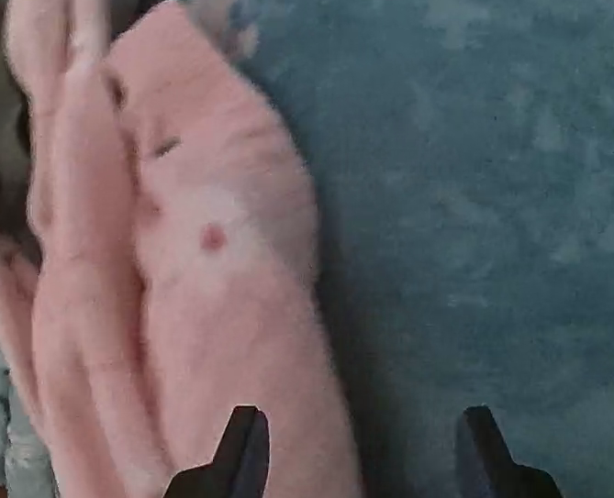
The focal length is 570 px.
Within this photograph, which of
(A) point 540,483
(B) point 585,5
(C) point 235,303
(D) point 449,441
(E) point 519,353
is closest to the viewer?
(A) point 540,483

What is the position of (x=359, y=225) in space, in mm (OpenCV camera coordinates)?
(16, -7, 174)

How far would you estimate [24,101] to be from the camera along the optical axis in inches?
14.14

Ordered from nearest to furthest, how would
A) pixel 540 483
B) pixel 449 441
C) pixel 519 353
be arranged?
pixel 540 483 < pixel 519 353 < pixel 449 441

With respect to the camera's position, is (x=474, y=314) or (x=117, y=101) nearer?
(x=474, y=314)

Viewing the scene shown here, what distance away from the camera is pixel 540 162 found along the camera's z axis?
0.393 ft

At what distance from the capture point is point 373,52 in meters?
0.16

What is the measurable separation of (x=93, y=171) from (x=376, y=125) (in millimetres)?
126

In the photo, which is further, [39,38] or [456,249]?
[39,38]

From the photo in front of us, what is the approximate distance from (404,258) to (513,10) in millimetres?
75

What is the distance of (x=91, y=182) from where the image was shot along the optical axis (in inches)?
8.79

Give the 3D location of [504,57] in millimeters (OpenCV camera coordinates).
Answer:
(47, -47, 125)

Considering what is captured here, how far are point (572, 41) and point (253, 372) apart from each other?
4.94 inches

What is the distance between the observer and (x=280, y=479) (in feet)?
0.50

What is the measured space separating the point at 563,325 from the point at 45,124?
0.25m

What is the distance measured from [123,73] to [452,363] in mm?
190

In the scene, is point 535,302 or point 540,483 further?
point 535,302

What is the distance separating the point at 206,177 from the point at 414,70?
82 mm

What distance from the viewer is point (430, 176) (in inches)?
5.83

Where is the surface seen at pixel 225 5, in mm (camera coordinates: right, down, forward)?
(-38, -109, 235)

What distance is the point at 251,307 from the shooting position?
17.1 centimetres

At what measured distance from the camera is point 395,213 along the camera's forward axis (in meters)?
0.16

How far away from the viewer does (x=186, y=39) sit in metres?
0.23
